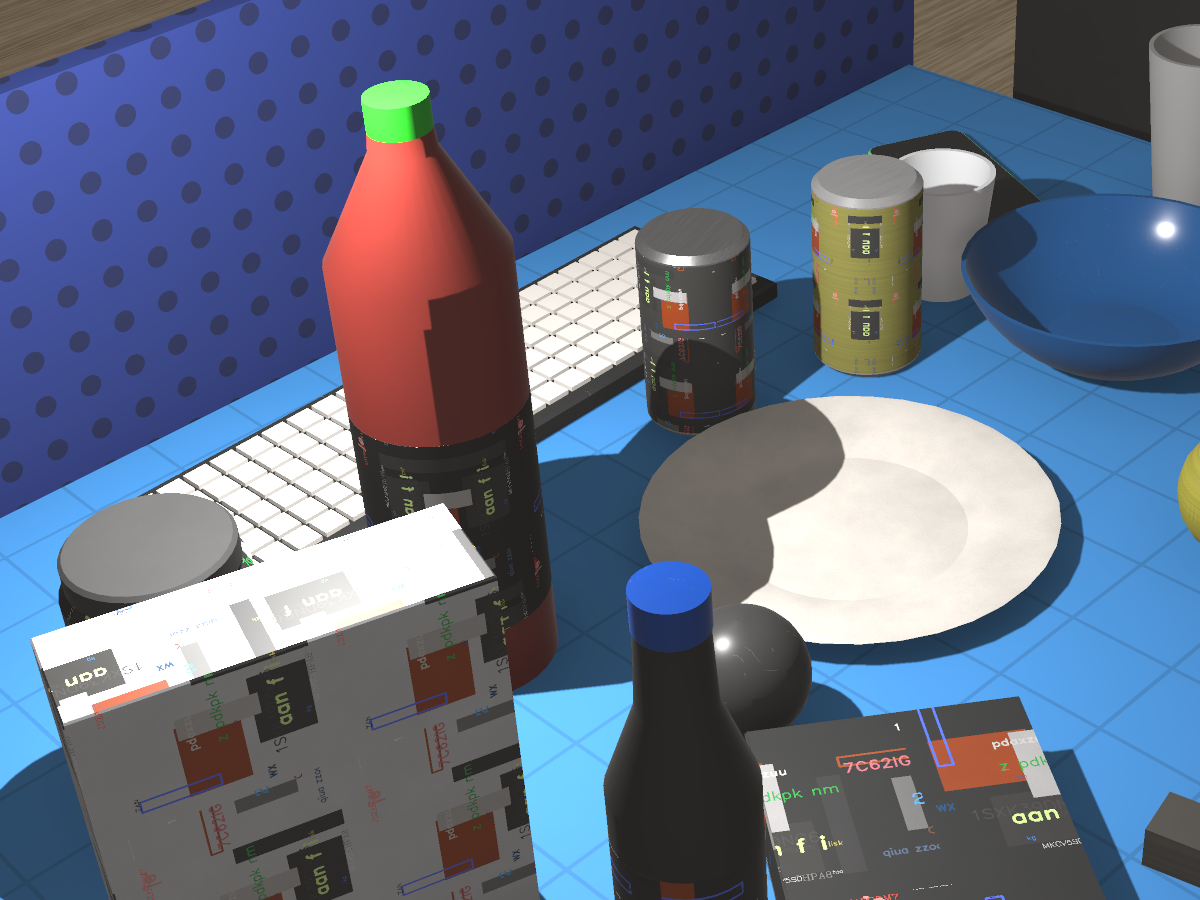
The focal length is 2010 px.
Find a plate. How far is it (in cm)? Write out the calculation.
Pixel: (855, 516)
Endpoints: (639, 520), (1060, 520)
Apparent size = 1060 - 639 = 421 px
True size ≈ 22.7 cm
Distance = focal length × true size / apparent size = 2010 × 22.7 / 421 = 108.4 cm
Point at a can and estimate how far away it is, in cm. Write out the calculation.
Pixel: (696, 318)
Endpoints: (689, 208), (706, 428)
Apparent size = √((706 - 689)² + (428 - 208)²) = 221 px
True size ≈ 12.9 cm
Distance = focal length × true size / apparent size = 2010 × 12.9 / 221 = 117.3 cm
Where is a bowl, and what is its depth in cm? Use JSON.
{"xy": [1093, 283], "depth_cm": 128.7}
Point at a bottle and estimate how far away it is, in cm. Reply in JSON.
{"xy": [681, 757], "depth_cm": 72.4}
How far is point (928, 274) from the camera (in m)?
1.289
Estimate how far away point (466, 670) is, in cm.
79.9
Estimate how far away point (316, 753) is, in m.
0.786
